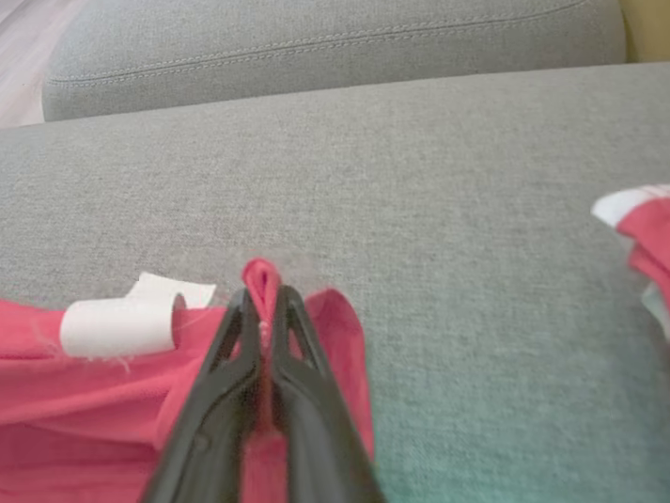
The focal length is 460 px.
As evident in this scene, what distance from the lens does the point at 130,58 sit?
1.344 feet

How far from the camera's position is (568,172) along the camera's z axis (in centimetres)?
19.7

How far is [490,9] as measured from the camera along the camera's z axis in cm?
37.6

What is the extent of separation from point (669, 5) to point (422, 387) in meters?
0.392

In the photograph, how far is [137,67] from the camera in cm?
40.7

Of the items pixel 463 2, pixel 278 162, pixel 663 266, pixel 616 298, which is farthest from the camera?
pixel 463 2

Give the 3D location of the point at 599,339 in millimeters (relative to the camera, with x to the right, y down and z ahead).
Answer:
(76, 26, 146)

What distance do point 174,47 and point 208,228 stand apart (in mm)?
291

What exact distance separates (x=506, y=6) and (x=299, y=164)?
259mm

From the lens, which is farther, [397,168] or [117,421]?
[397,168]

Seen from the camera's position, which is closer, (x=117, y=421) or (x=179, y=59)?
(x=117, y=421)

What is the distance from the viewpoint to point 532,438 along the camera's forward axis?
129 millimetres

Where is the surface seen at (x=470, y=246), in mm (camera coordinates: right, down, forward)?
(47, -1, 172)

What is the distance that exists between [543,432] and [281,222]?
0.114m

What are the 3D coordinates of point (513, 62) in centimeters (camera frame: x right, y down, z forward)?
(13.5, -14.5, 38.4)

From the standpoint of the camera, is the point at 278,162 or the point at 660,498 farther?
the point at 278,162

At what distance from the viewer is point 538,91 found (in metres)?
0.251

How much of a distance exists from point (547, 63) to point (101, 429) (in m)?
0.399

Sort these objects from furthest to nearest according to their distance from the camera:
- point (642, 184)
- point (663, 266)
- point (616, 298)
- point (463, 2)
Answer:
1. point (463, 2)
2. point (642, 184)
3. point (616, 298)
4. point (663, 266)

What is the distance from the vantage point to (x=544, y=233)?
17.4 centimetres

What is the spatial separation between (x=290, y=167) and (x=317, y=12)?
9.27 inches

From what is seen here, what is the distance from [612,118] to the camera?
0.224m

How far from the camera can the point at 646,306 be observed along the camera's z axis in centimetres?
15.2
